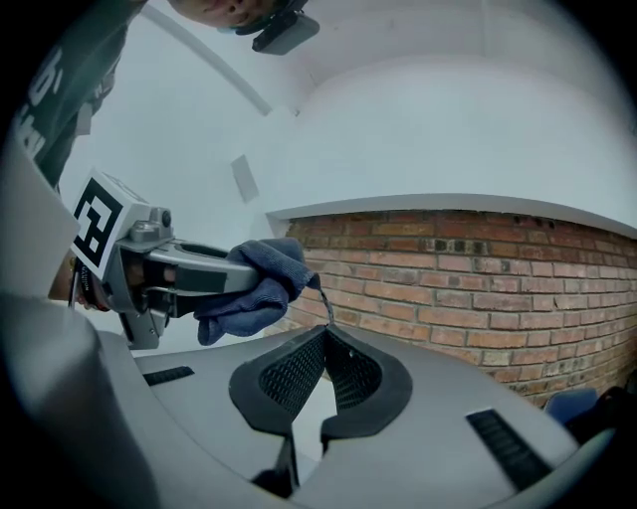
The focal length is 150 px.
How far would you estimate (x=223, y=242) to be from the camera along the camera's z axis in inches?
27.31

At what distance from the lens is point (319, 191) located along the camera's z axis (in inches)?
22.64

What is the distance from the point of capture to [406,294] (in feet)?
1.499

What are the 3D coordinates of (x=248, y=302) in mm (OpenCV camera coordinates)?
(-59, 40, 109)

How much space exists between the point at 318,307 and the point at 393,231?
42.9 cm

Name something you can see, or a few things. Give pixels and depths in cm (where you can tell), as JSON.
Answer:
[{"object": "red brick wall", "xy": [477, 279]}, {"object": "cloth", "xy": [257, 291], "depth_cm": 11.6}]

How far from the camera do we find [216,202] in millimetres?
650

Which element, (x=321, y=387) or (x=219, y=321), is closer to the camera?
(x=219, y=321)

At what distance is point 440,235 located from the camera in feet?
1.468

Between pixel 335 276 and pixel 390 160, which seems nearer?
pixel 390 160

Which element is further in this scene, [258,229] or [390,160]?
[258,229]

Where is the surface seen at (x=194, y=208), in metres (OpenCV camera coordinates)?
(-0.598, -0.205, 0.564)

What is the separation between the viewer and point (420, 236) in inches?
19.03

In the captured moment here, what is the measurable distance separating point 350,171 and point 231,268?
554 millimetres

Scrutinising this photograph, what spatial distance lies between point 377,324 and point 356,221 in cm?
41.6

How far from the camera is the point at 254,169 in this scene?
663 millimetres

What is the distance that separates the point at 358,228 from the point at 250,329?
579 mm

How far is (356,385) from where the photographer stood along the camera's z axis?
64 mm
